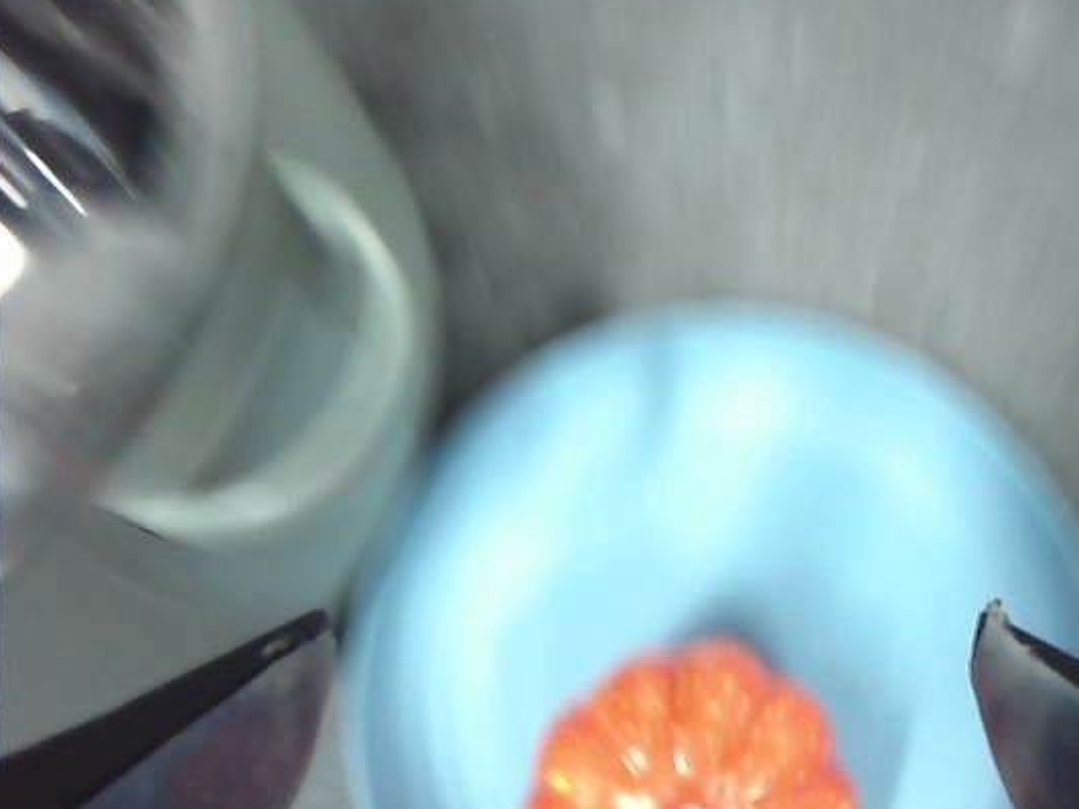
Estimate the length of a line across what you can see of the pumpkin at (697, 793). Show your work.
Actual size ≈ 7.4 cm
Opposite edges: (532, 793), (854, 793)
Size in the image = 854 − 532 = 322 px
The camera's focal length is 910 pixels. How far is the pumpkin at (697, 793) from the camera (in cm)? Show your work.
Depth = focal length × actual size ÷ size in the image = 910 × 7.4 ÷ 322 = 20.9 cm
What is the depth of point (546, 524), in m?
0.279
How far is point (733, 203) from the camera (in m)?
0.311
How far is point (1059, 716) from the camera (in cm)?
10.8
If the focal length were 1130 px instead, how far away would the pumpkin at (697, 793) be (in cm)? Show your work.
Depth = focal length × actual size ÷ size in the image = 1130 × 7.4 ÷ 322 = 26.0 cm
